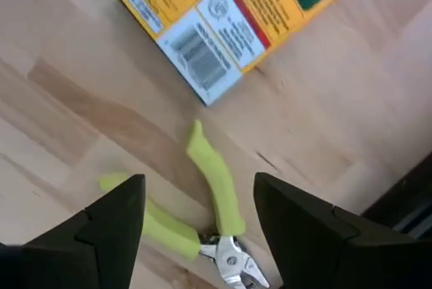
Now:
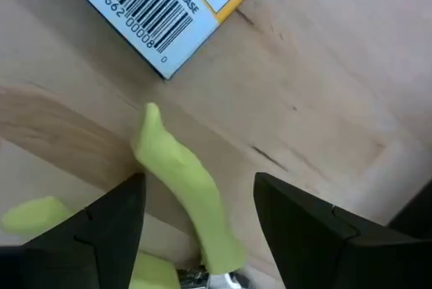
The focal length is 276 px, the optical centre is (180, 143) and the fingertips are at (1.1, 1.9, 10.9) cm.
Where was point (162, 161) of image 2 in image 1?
[201, 156]
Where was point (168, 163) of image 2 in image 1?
[204, 157]
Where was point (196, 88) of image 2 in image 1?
[225, 112]
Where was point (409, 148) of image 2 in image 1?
[371, 165]
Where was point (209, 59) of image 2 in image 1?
[235, 96]
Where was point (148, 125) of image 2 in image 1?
[195, 133]
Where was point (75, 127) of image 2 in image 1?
[147, 130]
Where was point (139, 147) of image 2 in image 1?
[189, 146]
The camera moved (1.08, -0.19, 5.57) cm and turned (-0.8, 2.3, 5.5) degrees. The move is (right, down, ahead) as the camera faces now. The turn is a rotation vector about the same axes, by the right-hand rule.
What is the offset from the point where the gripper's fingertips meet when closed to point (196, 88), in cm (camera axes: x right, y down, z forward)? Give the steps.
In image 1: (225, 112)
Lens distortion: small
With the camera's turn undone = (225, 112) rotated by (0.8, -2.3, -5.5) degrees = (210, 105)
Parallax in y = 105 - 88 = 17 px
Pixels from centre = 105 - 143 = -38 px
Depth = (focal length · move down - pixels from centre · move ahead) / parallax = (276 · (-0.19) - (-38) · 5.57) / 17 = (-52.44 - (-211.66)) / 17 = 159.22 / 17 = 9.4 cm
Right of the camera = (x - centre x) · depth / focal length = (196 - 180) · 9.4 / 276 = 0.5 cm
Down from the camera = (y - centre y) · depth / focal length = (88 - 143) · 9.4 / 276 = -1.9 cm
From the fingertips = (right, down, depth) - fingertips = (0.5, -1.9, 9.4) - (1.1, 1.9, 10.9) = (-0.6, -3.8, -1.5) cm
Would closing now pinch that exact spot? no
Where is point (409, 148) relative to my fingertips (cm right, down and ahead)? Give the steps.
In image 1: (371, 165)
Lens distortion: small
With the camera's turn undone = (371, 165) rotated by (0.8, -2.3, -5.5) degrees = (356, 143)
Parallax in x = 356 - 409 = -53 px
Pixels from centre = 356 - 180 = 176 px
Depth = (focal length · move right - pixels from centre · move ahead) / parallax = (276 · 1.08 - 176 · 5.57) / (-53) = (298.08 - 980.32) / (-53) = -682.24 / (-53) = 12.9 cm
Right of the camera ≈ 10.9 cm
Down from the camera ≈ 0.2 cm
From the fingertips = (right, down, depth) - fingertips = (10.9, 0.2, 12.9) - (1.1, 1.9, 10.9) = (9.8, -1.7, 2.0) cm
Would closing now pinch that exact spot? no
